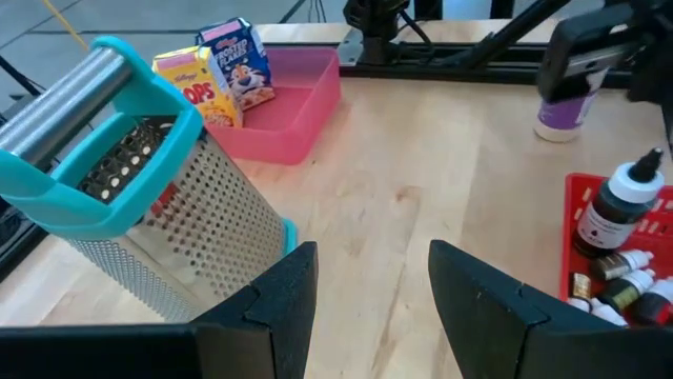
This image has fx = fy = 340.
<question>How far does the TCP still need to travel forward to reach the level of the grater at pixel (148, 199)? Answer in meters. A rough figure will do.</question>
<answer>0.10 meters</answer>
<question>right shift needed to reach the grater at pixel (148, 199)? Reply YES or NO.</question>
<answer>NO</answer>
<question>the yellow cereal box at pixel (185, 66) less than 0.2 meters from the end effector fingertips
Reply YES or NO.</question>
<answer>NO</answer>
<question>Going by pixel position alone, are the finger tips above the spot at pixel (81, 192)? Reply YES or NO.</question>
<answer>NO</answer>
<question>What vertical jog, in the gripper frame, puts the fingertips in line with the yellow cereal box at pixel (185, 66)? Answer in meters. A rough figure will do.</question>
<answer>up 0.06 meters</answer>
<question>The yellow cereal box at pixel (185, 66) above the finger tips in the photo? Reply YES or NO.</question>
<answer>YES</answer>
